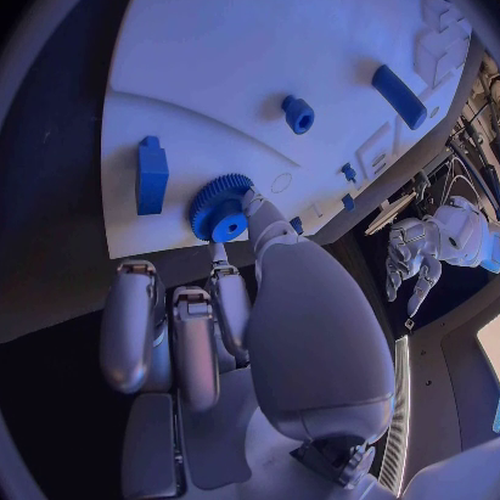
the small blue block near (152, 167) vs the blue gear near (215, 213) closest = small blue block
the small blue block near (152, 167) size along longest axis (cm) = 3.0
